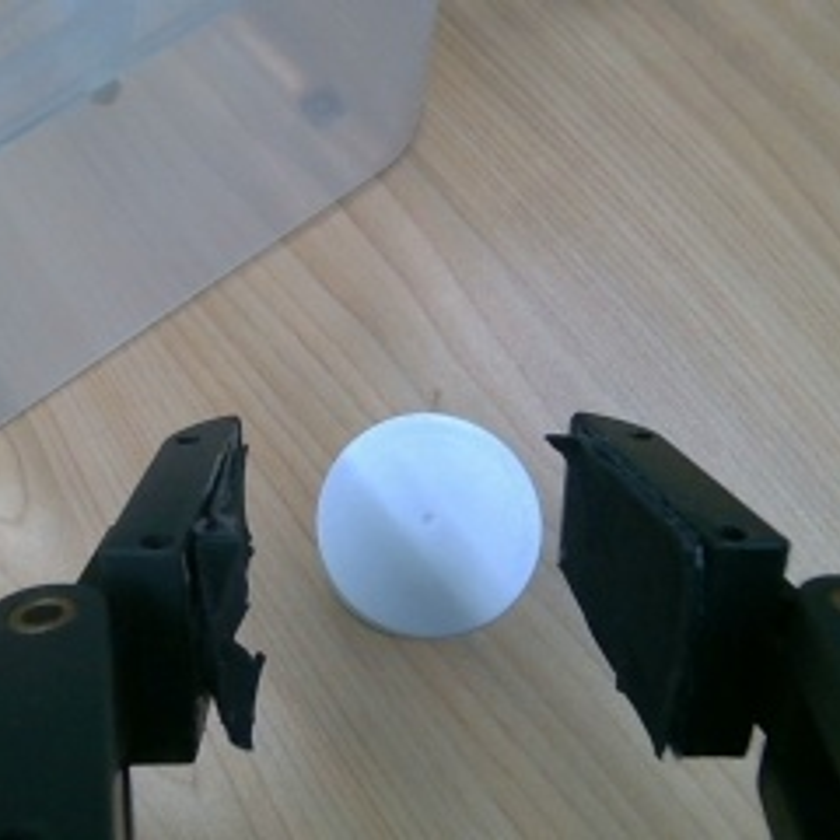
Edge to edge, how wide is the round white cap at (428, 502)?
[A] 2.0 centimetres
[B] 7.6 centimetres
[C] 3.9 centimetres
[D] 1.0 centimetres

C

